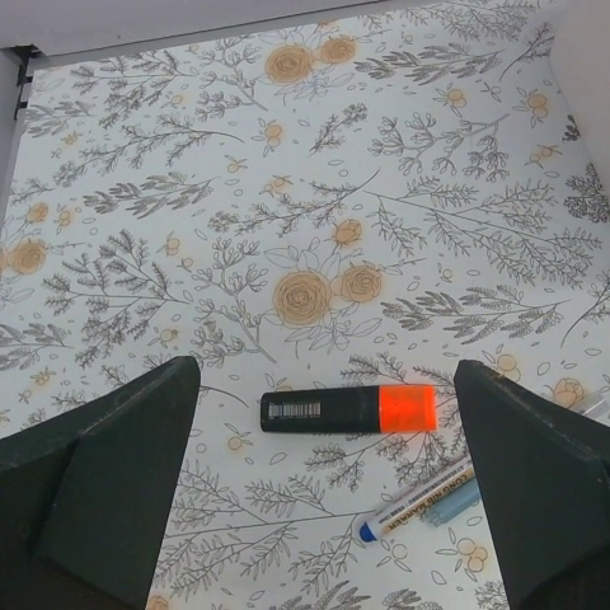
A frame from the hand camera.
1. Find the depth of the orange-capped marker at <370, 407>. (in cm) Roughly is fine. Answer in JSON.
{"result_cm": 29}
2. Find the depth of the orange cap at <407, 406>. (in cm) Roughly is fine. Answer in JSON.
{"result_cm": 29}
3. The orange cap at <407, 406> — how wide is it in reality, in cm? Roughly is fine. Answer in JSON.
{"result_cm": 3}
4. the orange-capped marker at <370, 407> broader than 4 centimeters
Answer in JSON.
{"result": false}
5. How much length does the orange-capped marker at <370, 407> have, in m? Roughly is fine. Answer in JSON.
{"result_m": 0.10}
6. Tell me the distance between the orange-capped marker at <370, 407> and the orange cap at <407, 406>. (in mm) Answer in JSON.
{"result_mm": 21}
